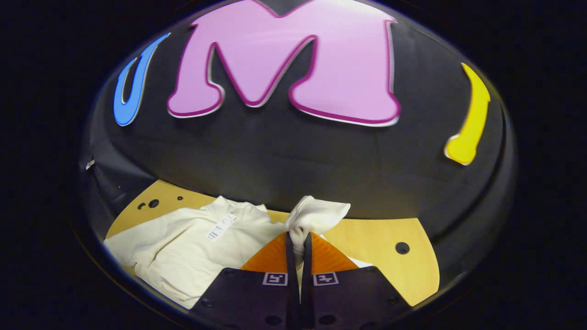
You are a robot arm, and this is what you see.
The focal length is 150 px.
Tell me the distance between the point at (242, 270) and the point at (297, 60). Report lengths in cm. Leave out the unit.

25.0

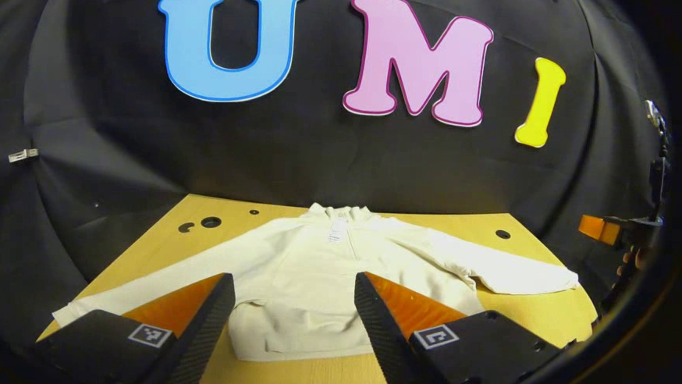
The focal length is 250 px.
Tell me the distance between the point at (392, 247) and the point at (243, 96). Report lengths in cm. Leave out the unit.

51.5

